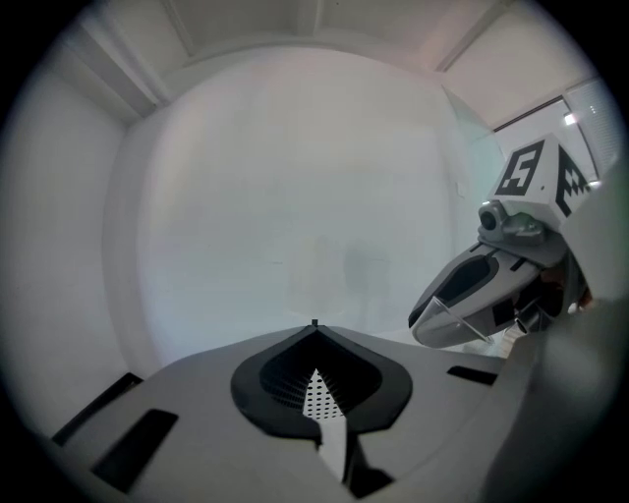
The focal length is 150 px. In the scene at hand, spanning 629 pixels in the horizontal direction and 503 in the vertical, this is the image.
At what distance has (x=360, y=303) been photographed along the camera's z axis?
608mm

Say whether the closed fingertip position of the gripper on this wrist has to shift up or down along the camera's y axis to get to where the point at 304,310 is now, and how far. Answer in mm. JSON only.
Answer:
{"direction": "down", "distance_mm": 187}

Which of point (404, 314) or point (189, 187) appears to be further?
point (404, 314)

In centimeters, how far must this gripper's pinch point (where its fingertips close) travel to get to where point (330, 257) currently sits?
48.0

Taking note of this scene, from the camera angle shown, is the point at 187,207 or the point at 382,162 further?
the point at 382,162

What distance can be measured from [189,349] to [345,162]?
1170 mm

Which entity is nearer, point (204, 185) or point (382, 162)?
point (204, 185)

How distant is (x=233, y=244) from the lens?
54.6cm

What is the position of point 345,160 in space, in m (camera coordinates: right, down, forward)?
(0.134, -0.397, 0.573)

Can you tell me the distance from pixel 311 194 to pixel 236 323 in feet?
2.062

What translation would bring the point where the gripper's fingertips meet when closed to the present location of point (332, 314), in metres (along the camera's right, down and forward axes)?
(0.070, 0.211, 0.488)

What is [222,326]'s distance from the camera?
555 millimetres

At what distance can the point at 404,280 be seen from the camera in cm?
62.6

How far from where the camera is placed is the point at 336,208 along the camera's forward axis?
579mm

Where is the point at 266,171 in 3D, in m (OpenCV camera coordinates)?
(-0.192, -0.330, 0.545)

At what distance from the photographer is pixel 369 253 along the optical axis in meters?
0.601

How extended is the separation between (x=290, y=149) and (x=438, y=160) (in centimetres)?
82.5

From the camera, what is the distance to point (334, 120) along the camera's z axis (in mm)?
559

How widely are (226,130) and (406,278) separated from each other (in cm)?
109.4

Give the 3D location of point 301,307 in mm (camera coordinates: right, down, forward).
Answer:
(-53, 223, 583)

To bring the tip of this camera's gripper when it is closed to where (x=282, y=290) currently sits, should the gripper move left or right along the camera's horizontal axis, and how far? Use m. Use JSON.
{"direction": "left", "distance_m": 0.134}

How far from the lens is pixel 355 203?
586 millimetres

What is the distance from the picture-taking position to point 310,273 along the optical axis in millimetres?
580

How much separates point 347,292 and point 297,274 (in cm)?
22.1

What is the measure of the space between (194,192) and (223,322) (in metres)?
0.587
